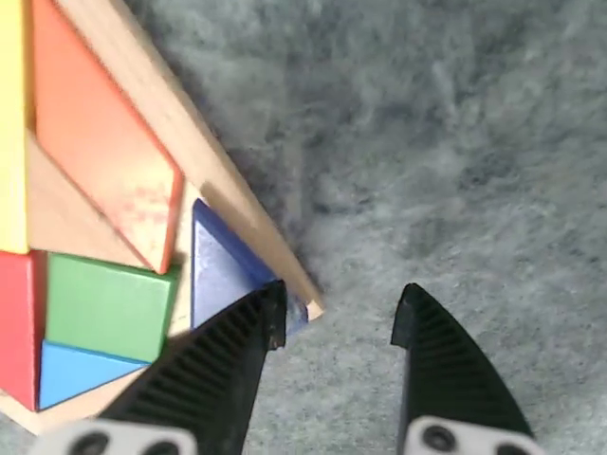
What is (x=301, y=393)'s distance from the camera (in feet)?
0.561

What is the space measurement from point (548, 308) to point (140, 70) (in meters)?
0.144

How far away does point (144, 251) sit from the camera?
12.5 centimetres

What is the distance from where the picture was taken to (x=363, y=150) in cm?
12.0

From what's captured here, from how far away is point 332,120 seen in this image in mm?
117

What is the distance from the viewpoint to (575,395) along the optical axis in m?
0.165

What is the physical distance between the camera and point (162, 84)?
10.4 cm

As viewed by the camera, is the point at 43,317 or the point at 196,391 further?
the point at 43,317

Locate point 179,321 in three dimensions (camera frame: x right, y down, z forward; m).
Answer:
(-0.039, 0.033, 0.143)

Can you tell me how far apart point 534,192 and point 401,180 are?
38mm

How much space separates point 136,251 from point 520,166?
0.112 metres

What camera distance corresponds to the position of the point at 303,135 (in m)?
0.119

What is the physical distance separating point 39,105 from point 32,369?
0.091 metres

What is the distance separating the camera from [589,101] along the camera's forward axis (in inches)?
4.37

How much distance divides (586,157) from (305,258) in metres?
0.085

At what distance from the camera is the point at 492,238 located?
0.132 meters

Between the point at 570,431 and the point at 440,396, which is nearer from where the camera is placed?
the point at 440,396

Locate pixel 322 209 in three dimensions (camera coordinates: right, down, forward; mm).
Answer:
(7, -4, 130)

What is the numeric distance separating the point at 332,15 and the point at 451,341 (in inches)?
3.24

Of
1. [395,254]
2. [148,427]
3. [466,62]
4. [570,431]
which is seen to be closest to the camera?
[148,427]

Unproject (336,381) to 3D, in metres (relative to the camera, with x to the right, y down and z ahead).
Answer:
(0.015, 0.062, 0.167)

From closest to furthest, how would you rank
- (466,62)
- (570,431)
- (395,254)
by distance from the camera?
(466,62), (395,254), (570,431)

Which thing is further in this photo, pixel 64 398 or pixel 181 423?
pixel 64 398
